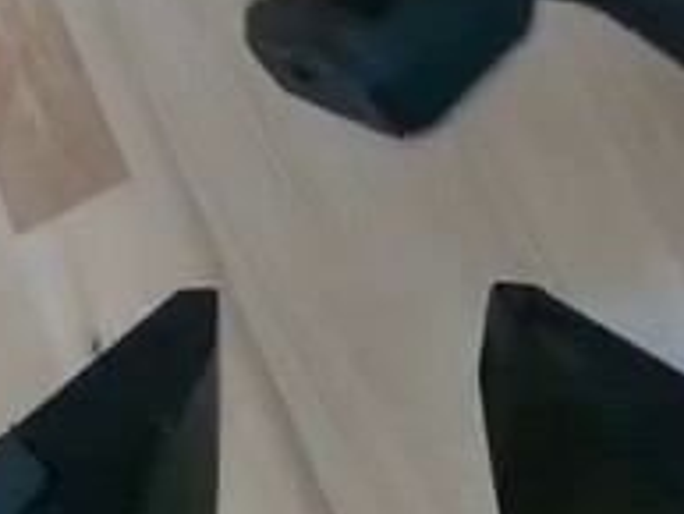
Operator: Say the depth of point (657,448). I need it in inches.
Robot: 3.0 inches
Operator: Estimate depth: point (249,462). I need it in inches.
Robot: 14.5 inches
Operator: Is the gap between the camera and point (317,154) smaller than 9 inches? (Y/N)
Robot: N
Operator: Which is the far one, point (338,79) or point (675,264)?
Robot: Point (675,264)
Operator: distance point (249,462) and point (675,264)
I need it in inches.
Robot: 5.6 inches
Operator: how far away is point (338,79) from point (278,150)
I need it in inches.
Robot: 6.4 inches
